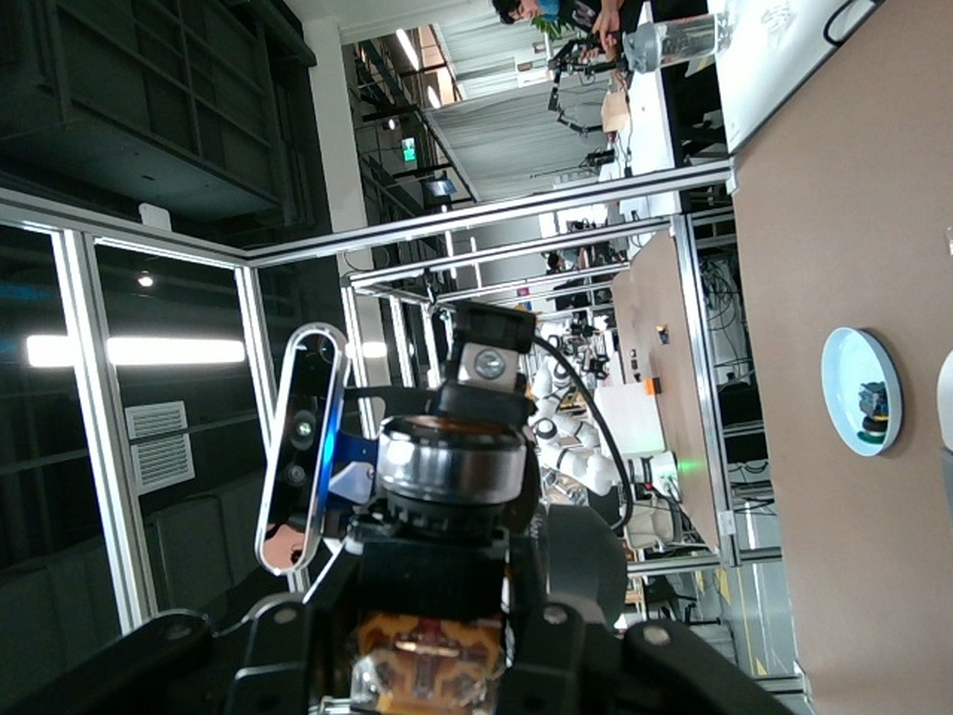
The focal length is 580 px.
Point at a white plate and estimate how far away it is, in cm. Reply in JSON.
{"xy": [855, 361], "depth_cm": 82.5}
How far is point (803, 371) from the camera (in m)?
1.046
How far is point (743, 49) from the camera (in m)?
1.102
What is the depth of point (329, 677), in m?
0.121
